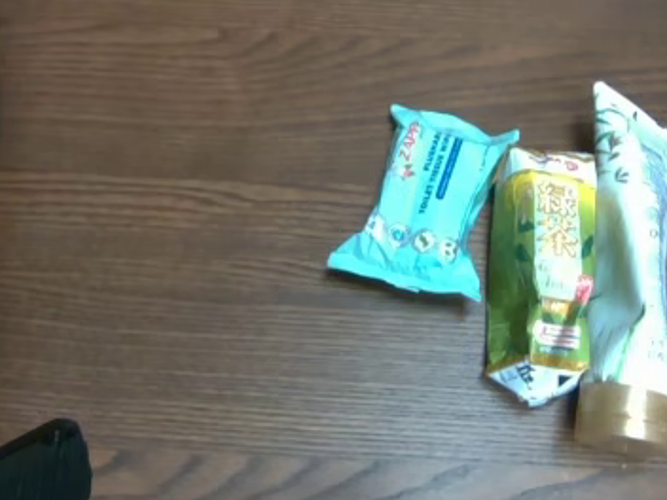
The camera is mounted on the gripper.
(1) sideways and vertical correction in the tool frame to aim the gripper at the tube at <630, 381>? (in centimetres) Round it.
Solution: Right 11 centimetres, then down 12 centimetres.
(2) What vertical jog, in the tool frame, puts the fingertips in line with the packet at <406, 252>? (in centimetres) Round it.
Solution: Down 9 centimetres.
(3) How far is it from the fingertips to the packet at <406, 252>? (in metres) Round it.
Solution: 0.25 metres.
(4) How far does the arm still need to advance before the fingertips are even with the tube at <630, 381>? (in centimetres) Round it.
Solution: 17 centimetres.
